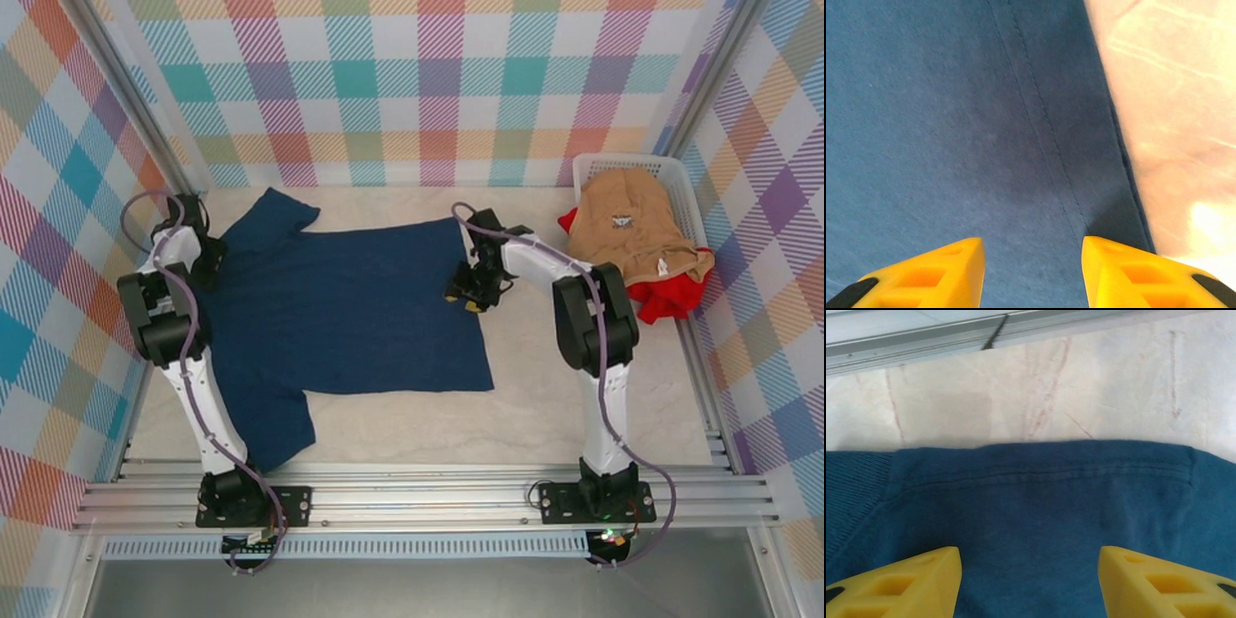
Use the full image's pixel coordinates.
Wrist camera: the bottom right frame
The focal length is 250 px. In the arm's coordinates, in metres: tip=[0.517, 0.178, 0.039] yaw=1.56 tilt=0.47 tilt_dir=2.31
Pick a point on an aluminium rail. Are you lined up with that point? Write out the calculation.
Aluminium rail: pixel (1018, 325)
Where the gripper would land: (1022, 551)
Error right in the image ≈ 0.002 m
Error up in the image ≈ 0.086 m
Image right, in the arm's axes = (cos(yaw), sin(yaw)) = (cos(1.56), sin(1.56)) = (0.011, 1.000)
Image up, in the arm's axes = (-sin(yaw), cos(yaw)) = (-1.000, 0.011)
Move = error right * image right + error up * image up = 0.002 * (0.011, 1.000) + 0.086 * (-1.000, 0.011) = (-0.086, 0.003) m
Target = tip + move = (0.517, 0.178) + (-0.086, 0.003) = (0.431, 0.181) m
Distance to move = sqrt((-0.086)^2 + 0.003^2) = 0.086 m
Lined up (within 0.02 m)? 0.086 >= 0.02, so no
